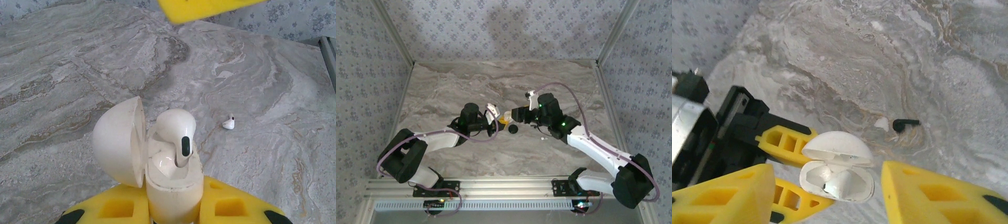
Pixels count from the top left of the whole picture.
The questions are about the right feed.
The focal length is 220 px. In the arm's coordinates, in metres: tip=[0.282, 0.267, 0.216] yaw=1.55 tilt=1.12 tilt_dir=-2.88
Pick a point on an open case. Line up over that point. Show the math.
Open case: at (836, 177)
Where the gripper would land: (875, 193)
Error right in the picture: about -0.019 m
Error up in the picture: about 0.010 m
Picture right, in the arm's axes = (cos(yaw), sin(yaw)) = (cos(1.55), sin(1.55)) = (0.021, 1.000)
Picture up, in the arm's axes = (-sin(yaw), cos(yaw)) = (-1.000, 0.021)
Move = error right * picture right + error up * picture up = -0.019 * (0.021, 1.000) + 0.010 * (-1.000, 0.021) = (-0.010, -0.019) m
Goal = tip + move = (0.282, 0.267) + (-0.010, -0.019) = (0.272, 0.248) m
Distance to move = sqrt((-0.010)^2 + (-0.019)^2) = 0.021 m
Already lined up (within 0.02 m)? 0.021 >= 0.02, so no
